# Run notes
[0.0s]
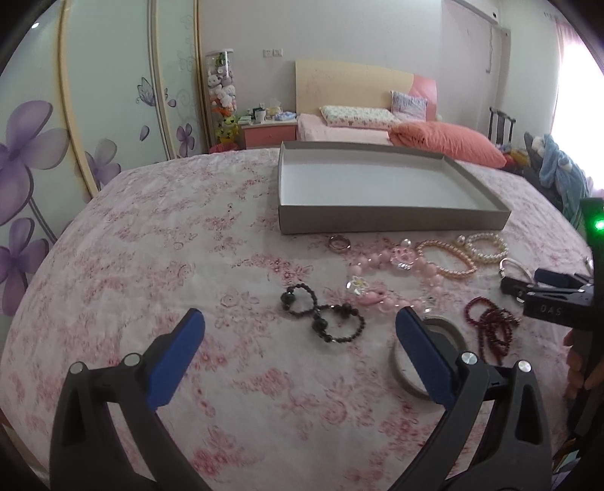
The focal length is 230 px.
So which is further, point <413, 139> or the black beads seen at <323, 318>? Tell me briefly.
I think point <413, 139>.
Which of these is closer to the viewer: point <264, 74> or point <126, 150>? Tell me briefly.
The closer one is point <126, 150>.
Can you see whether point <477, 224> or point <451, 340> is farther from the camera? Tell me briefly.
That's point <477, 224>.
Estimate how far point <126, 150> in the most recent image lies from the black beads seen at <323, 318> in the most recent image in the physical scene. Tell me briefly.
Around 1.235 metres, point to point.
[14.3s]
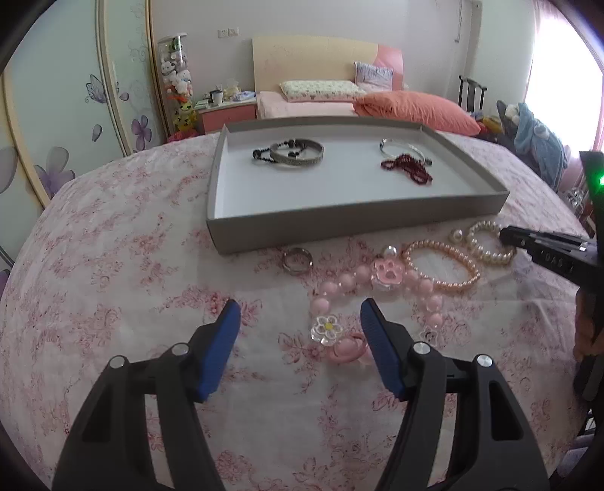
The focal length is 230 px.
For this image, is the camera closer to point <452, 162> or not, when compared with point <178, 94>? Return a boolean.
True
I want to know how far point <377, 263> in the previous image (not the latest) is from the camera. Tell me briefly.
Roughly 0.204 metres from the viewpoint.
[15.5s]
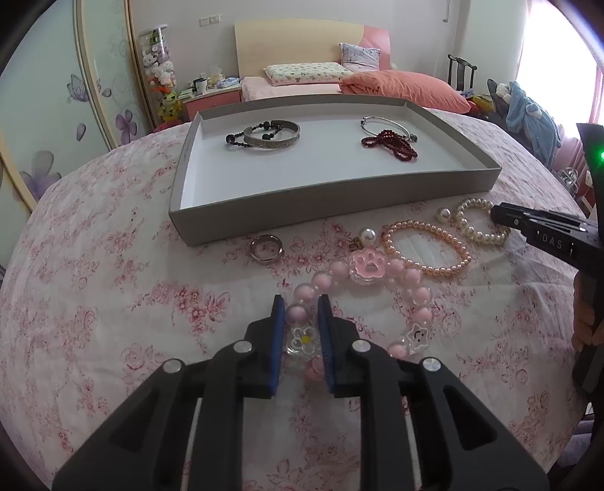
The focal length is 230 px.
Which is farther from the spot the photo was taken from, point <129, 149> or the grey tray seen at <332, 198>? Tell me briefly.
Point <129, 149> is the more distant one.
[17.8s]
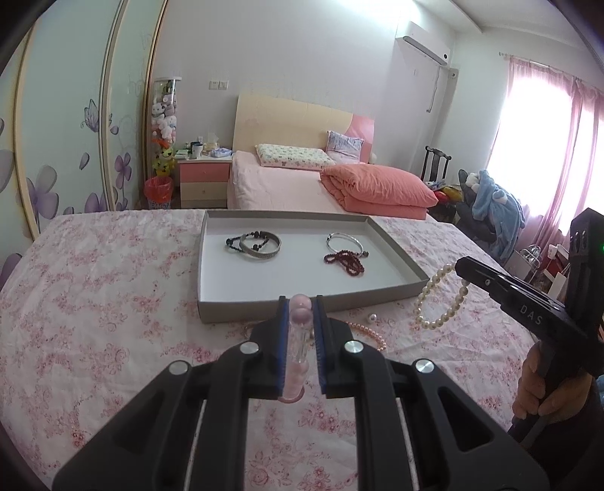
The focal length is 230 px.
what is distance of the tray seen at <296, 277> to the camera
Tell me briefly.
0.325 metres or so.
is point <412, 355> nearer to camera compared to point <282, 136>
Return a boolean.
True
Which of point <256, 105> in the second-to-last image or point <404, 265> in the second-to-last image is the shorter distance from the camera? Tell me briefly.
It's point <404, 265> in the second-to-last image.
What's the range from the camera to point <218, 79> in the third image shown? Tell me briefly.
About 1.473 metres from the camera.
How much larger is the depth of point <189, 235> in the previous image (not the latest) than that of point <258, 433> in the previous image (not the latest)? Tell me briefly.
About 0.059 metres.
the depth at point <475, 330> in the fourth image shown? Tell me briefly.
Roughly 0.283 metres.
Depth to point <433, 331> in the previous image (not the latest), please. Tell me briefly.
0.117 metres or so.
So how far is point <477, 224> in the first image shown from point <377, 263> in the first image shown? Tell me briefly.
That's roughly 0.173 metres.
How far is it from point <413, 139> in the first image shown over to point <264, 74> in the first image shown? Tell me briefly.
Just about 1.481 metres.
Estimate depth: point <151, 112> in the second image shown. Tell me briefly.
Roughly 1.384 metres from the viewpoint.
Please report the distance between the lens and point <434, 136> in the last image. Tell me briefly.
I'd estimate 2.638 metres.
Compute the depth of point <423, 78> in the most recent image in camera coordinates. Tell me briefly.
Close to 2.097 metres.
